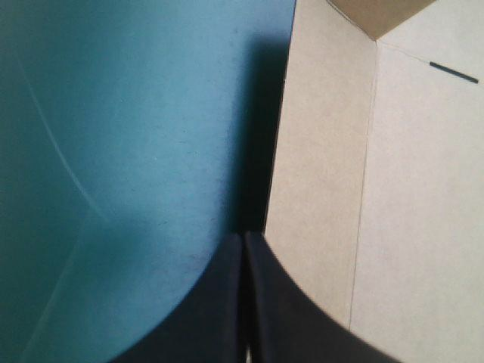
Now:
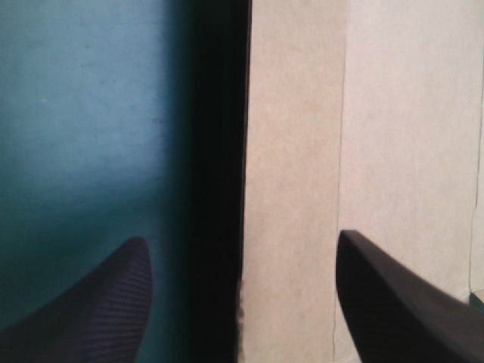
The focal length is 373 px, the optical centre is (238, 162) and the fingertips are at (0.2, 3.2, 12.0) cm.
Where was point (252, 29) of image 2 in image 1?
[279, 128]
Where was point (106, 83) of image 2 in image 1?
[191, 153]
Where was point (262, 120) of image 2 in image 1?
[283, 185]
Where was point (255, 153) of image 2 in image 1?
[276, 206]
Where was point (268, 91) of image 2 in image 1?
[289, 167]
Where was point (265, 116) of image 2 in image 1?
[285, 183]
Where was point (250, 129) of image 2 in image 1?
[273, 189]
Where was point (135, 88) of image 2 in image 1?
[208, 159]
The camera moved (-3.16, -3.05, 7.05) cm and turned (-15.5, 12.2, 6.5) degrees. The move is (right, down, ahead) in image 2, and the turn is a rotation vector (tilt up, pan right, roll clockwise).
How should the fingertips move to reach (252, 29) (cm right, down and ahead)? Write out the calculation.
In image 1: (279, 128)
Lens distortion: small
Without the rotation = (279, 128) rotated by (15.5, -12.2, -6.5) degrees = (189, 21)
Parallax in x = 189 − 252 = -63 px
Pixels from centre = 189 − 238 = -49 px
Depth = (focal length × move right − pixels from centre × move ahead) ÷ parallax = (373 × (-3.16) − (-49) × 7.05) ÷ (-63) = (-1178.68 − (-345.45)) ÷ (-63) = -833.23 ÷ (-63) = 13.2 cm
Right of the camera = (x − centre x) × depth ÷ focal length = (252 − 238) × 13.2 ÷ 373 = 0.5 cm
Down from the camera = (y − centre y) × depth ÷ focal length = (29 − 162) × 13.2 ÷ 373 = -4.7 cm
From the fingertips = (right, down, depth) − fingertips = (0.5, -4.7, 13.2) − (0.2, 3.2, 12.0) = (0.3, -7.9, 1.2) cm
Between the fingers? no
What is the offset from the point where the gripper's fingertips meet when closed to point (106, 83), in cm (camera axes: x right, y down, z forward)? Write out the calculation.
In image 1: (191, 153)
Lens distortion: small
Without the rotation = (191, 153) rotated by (15.5, -12.2, -6.5) degrees = (95, 56)
Parallax in y = 56 − 83 = -27 px
Pixels from centre = 56 − 162 = -106 px
Depth = (focal length × move down − pixels from centre × move ahead) ÷ parallax = (373 × (-3.05) − (-106) × 7.05) ÷ (-27) = (-1137.65 − (-747.3)) ÷ (-27) = -390.35 ÷ (-27) = 14.5 cm
Right of the camera = (x − centre x) × depth ÷ focal length = (106 − 238) × 14.5 ÷ 373 = -5.1 cm
Down from the camera = (y − centre y) × depth ÷ focal length = (83 − 162) × 14.5 ÷ 373 = -3.1 cm
From the fingertips = (right, down, depth) − fingertips = (-5.1, -3.1, 14.5) − (0.2, 3.2, 12.0) = (-5.3, -6.3, 2.5) cm
Between the fingers? no
